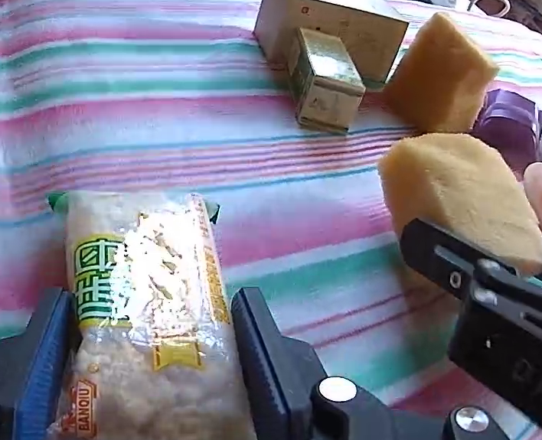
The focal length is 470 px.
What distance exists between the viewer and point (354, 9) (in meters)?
0.289

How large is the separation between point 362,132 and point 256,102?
2.56 inches

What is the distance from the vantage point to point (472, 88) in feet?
0.873

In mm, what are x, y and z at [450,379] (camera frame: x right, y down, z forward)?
(70, 60, 163)

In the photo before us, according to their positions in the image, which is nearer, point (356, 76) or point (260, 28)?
point (356, 76)

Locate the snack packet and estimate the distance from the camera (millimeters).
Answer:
(152,327), 104 millimeters

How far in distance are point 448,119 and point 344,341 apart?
17.5 centimetres

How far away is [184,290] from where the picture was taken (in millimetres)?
116

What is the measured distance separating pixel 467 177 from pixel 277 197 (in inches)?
3.27

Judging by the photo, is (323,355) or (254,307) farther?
(323,355)

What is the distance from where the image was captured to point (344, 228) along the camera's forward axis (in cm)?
20.5

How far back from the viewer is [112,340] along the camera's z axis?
0.099m

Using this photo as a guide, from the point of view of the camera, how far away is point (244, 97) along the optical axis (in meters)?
0.260

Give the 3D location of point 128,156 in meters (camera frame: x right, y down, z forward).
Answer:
(-0.062, -0.028, 0.197)

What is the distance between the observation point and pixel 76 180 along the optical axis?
0.587ft

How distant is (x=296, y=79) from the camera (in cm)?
27.4

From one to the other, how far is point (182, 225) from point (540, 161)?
292mm

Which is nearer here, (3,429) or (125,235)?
(3,429)
